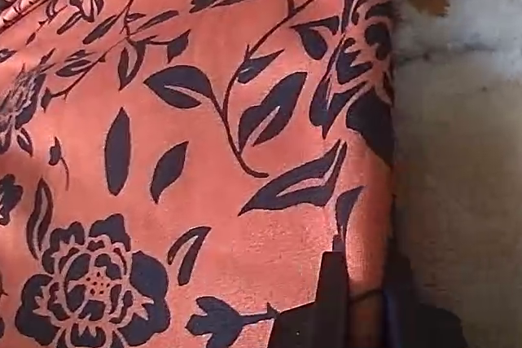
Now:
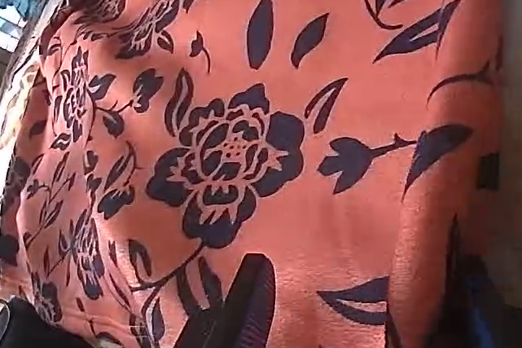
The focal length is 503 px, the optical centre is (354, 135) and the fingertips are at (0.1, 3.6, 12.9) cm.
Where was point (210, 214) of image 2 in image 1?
out of view
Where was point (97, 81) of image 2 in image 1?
out of view
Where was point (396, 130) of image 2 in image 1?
[267, 299]
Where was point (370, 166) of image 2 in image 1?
[241, 334]
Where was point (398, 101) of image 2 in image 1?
[267, 266]
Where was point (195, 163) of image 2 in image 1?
[60, 295]
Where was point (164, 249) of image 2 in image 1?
out of view
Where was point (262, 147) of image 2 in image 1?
[126, 290]
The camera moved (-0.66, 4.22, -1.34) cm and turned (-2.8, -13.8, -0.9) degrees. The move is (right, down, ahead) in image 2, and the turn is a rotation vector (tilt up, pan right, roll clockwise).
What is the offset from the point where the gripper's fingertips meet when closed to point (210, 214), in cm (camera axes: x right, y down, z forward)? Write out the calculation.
In image 1: out of view, so can't triangulate
Depth by eye ≈ 19.1 cm
Right of the camera ≈ -5.7 cm
Down from the camera ≈ 3.1 cm
Offset = (right, down, depth) − fingertips = (-5.7, 3.1, 19.1) − (0.1, 3.6, 12.9) = (-5.8, -0.5, 6.2) cm
If I closed now, would that point be between the fingertips? no
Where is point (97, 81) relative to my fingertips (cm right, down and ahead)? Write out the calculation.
In image 1: out of view, so can't triangulate
Depth by eye ≈ 27.9 cm
Right of the camera ≈ -15.8 cm
Down from the camera ≈ -3.3 cm
Offset = (right, down, depth) − fingertips = (-15.8, -3.3, 27.9) − (0.1, 3.6, 12.9) = (-15.9, -6.9, 15.0) cm
If I closed now, would that point be between the fingertips? no
